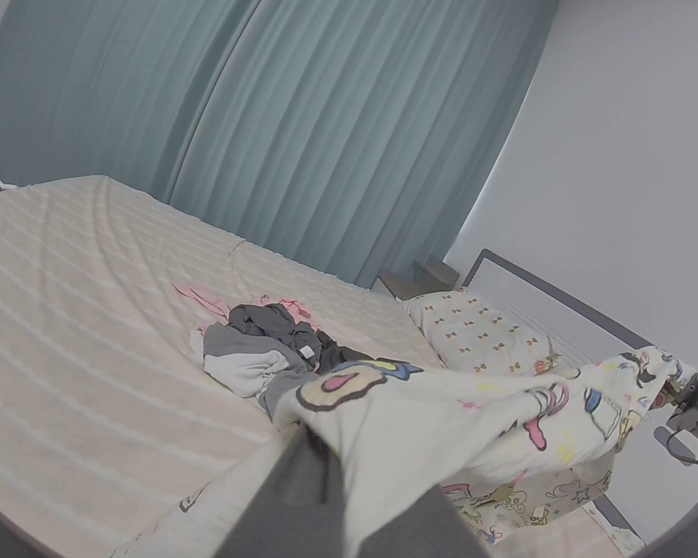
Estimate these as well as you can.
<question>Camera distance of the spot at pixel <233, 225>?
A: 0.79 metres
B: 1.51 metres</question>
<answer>B</answer>
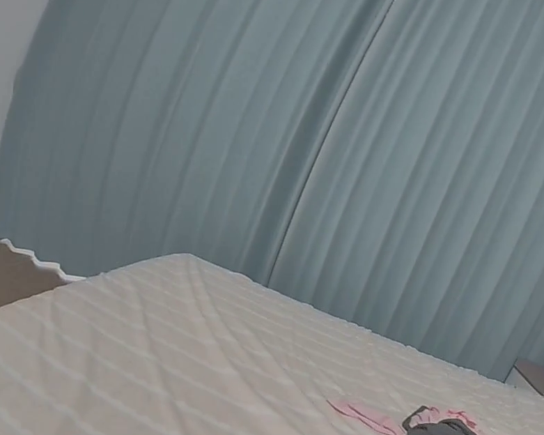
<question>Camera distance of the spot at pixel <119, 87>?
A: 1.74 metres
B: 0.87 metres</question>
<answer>A</answer>
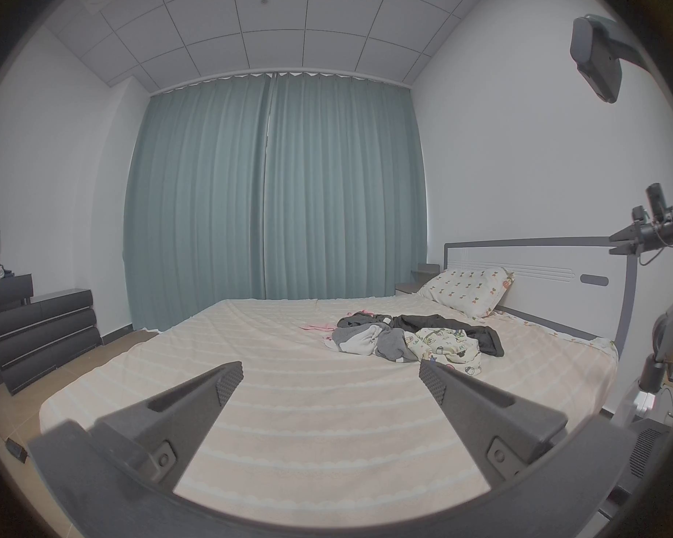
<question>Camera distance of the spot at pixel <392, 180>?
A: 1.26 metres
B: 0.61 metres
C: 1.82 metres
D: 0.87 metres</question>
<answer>C</answer>
